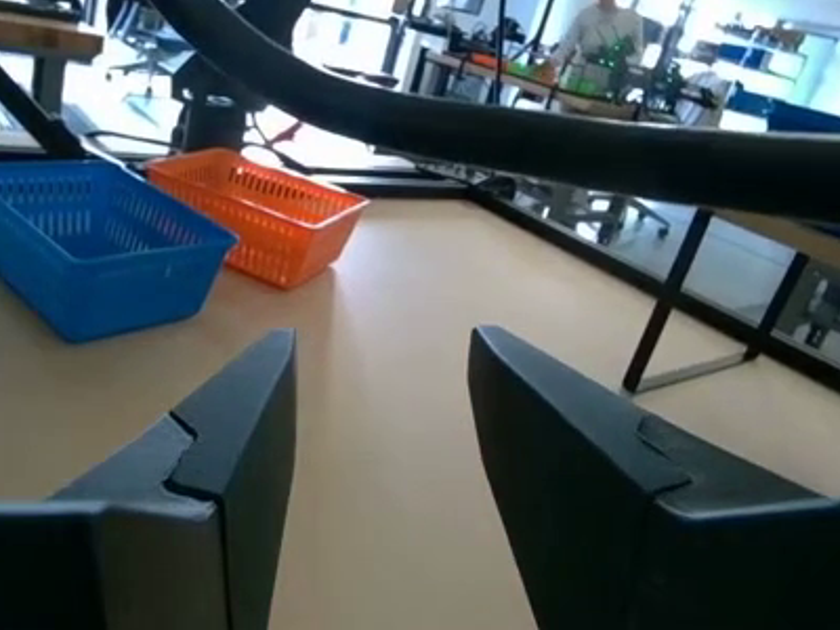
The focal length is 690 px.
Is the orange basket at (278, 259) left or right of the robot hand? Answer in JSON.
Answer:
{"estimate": "left"}
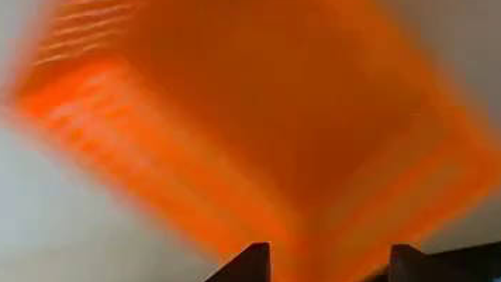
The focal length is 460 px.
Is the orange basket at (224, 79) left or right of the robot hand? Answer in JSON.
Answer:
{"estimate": "left"}
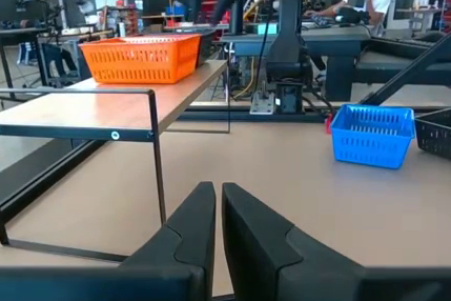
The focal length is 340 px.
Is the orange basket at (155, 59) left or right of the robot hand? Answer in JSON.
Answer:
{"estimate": "left"}
